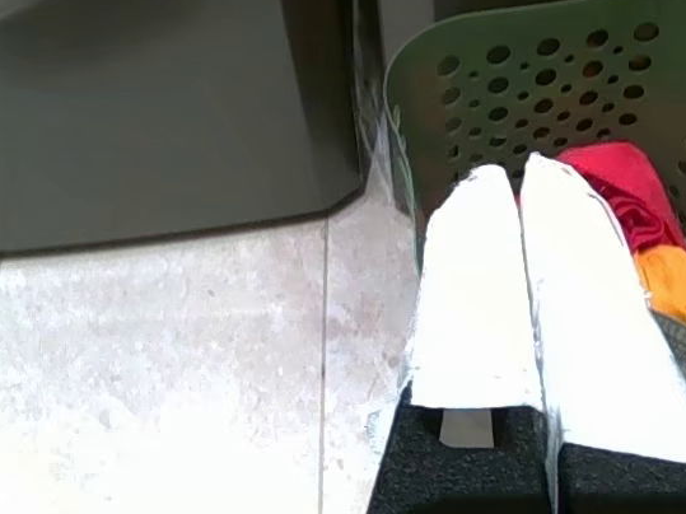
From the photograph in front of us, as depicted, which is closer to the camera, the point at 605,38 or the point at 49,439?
the point at 605,38

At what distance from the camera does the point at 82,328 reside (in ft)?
2.65

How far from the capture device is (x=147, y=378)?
769 millimetres

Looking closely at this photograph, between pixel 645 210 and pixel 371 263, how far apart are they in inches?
11.02

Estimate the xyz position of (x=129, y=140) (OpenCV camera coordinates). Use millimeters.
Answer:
(-181, -101, 726)

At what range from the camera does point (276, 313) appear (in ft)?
2.60

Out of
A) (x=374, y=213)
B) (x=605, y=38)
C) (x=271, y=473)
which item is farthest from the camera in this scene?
(x=374, y=213)

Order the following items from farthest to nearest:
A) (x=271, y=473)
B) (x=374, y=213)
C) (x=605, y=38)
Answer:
1. (x=374, y=213)
2. (x=271, y=473)
3. (x=605, y=38)

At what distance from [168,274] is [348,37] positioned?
0.30m

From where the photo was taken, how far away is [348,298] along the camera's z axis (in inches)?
31.36

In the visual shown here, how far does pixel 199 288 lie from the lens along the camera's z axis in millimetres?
820

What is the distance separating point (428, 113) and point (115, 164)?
299mm

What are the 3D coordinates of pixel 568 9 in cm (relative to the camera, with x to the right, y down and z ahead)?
(16.1, -17.9, 56.8)

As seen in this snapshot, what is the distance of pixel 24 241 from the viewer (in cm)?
82.6

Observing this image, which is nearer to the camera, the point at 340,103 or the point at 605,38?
the point at 605,38

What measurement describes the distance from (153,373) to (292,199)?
20.5 cm

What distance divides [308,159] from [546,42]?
264mm

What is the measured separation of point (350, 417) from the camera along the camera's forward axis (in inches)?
28.53

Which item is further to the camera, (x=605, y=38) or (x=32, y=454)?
(x=32, y=454)

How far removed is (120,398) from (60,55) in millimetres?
301

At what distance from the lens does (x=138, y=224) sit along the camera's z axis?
0.82m

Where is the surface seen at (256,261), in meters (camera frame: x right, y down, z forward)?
(-0.084, 0.003, 0.831)

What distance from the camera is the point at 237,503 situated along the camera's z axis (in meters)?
0.69
